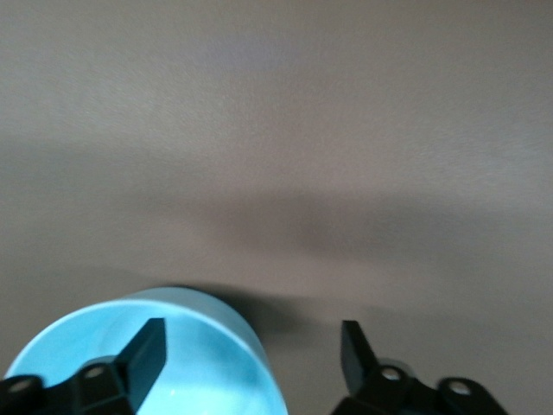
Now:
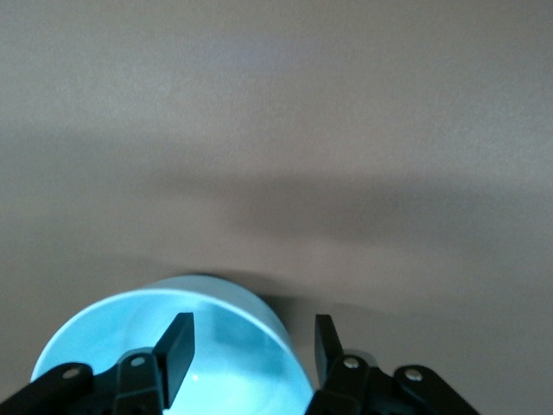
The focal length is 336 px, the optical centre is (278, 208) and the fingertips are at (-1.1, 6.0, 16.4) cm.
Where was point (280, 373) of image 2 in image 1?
[254, 384]
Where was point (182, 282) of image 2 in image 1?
[159, 293]
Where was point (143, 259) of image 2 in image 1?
[120, 271]
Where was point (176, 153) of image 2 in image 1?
[158, 167]
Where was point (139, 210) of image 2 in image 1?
[119, 222]
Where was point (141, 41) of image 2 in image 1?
[127, 61]
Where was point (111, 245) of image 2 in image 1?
[89, 257]
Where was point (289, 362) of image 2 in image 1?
[261, 372]
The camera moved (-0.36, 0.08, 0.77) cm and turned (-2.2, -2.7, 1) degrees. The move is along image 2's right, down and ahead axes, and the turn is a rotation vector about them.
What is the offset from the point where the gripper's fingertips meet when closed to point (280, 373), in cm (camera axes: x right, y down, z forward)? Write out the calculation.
In image 1: (254, 384)
Lens distortion: small
With the camera's turn undone = (254, 384) rotated by (2.2, 2.7, -1) degrees = (273, 368)
Disparity in x = 273 - 280 = -7 px, too small to triangulate
Depth by eye ≈ 17.4 cm
Right of the camera = (x - centre x) · depth / focal length = (280 - 278) · 17.4 / 336 = 0.1 cm
Down from the camera = (y - centre y) · depth / focal length = (373 - 208) · 17.4 / 336 = 8.5 cm
From the fingertips = (right, down, depth) - fingertips = (0.1, 8.5, 17.4) - (-1.1, 6.0, 16.4) = (1.2, 2.5, 1.0) cm
Between the fingers? no
